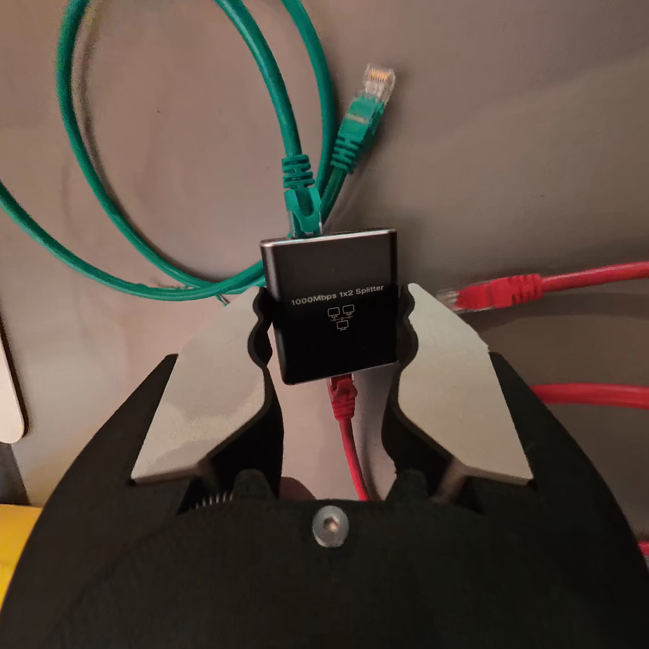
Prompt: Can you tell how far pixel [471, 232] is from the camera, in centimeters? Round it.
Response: 13 cm

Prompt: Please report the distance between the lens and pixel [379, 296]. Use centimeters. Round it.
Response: 13 cm

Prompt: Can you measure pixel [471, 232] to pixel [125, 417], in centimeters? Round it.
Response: 14 cm

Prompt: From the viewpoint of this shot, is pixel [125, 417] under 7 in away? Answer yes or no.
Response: yes

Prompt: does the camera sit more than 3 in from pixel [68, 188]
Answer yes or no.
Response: yes

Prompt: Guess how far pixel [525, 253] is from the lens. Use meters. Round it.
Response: 0.13 m

